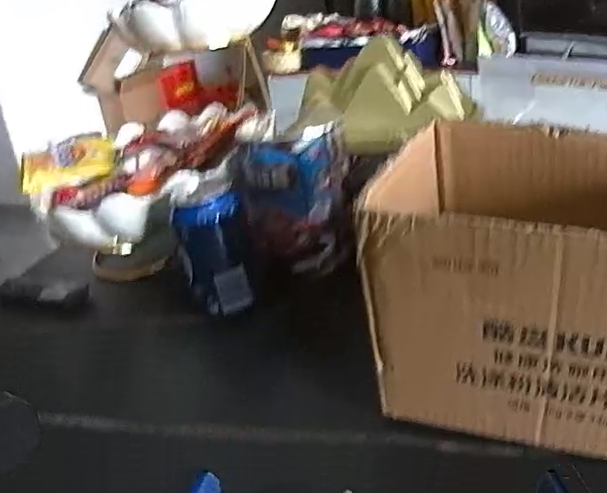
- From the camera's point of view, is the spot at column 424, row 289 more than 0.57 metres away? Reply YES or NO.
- NO
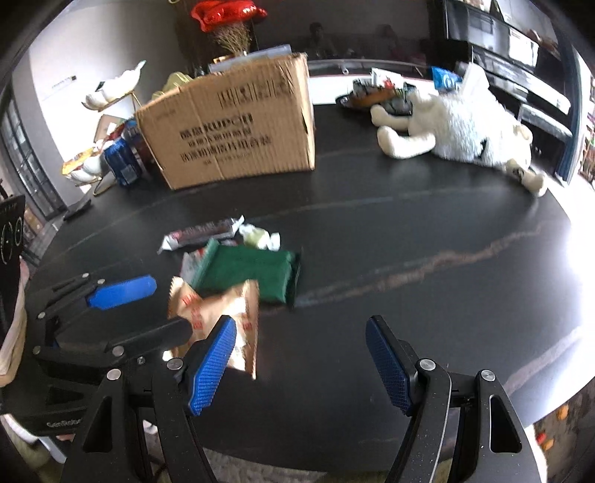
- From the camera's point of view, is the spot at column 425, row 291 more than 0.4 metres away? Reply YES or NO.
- NO
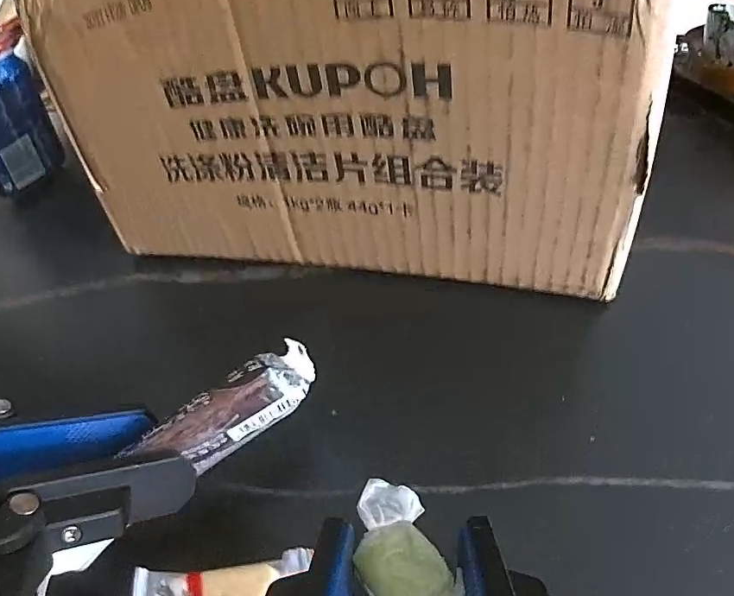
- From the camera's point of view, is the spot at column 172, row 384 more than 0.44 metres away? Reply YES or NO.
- NO
